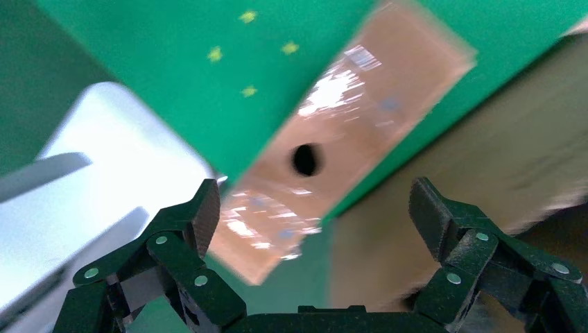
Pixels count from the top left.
**Question:** Camera distance of the spot at <320, 15>?
(A) 99.8 centimetres
(B) 59.5 centimetres
(C) 35.5 centimetres
**Answer:** C

**Question:** How far from the camera would you say the spot at <193, 52> is?
(A) 40.3 centimetres
(B) 84.9 centimetres
**Answer:** A

**Question:** Looking at this photo, is the spot at <469, 33> farther from the camera than the spot at <201, 86>?
(A) No
(B) Yes
**Answer:** A

